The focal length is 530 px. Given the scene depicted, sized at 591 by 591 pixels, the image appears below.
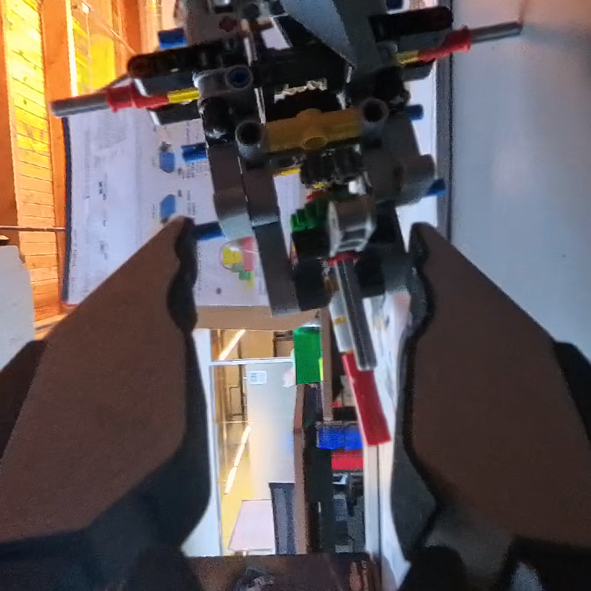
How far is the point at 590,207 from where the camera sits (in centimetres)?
11.7

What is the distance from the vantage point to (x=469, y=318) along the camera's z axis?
0.097 meters

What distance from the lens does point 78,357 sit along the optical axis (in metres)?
0.089

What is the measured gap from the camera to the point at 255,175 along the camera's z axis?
136mm

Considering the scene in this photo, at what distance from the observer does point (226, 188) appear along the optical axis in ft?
0.442

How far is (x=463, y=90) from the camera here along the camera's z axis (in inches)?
8.24

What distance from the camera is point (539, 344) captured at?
0.090 metres

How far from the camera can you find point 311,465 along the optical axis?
1.978 meters
